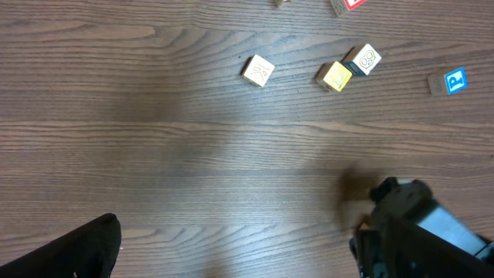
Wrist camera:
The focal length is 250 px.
Going to the yellow wooden cube at column 333, row 76 and then back again, does the gripper move leftward first, in the camera's view?
Answer:
no
In the camera image, which side of the yellow wooden cube at column 333, row 76, left or right, is the one farther from the gripper?
Answer:
right
If a gripper meant to grasp the rightmost of the pale cream wooden cube at column 259, row 69 or the blue-lettered cream block at column 448, row 81 in the image slipped onto the other one, which did it end up grasping?
Answer:
the pale cream wooden cube
